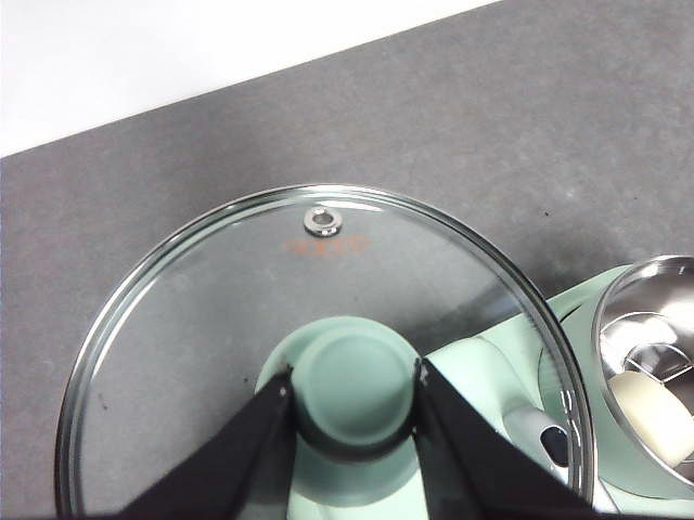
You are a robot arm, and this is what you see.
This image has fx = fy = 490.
Prompt: I need to know which of the open small steamer seen at [640, 325] and the smooth bun seen at [653, 420] is farther from the camera.
Response: open small steamer

Prompt: What's the z-distance of the spot at [342, 307] from the camera, in mm? Number only.
Response: 403

Prompt: Which object has the greater depth, the spot at [357, 397] or the spot at [254, 330]?
Response: spot at [254, 330]

Prompt: Between the spot at [35, 153] and the spot at [471, 69], how much farther out is the latter, in mm? Number only.
Response: 90

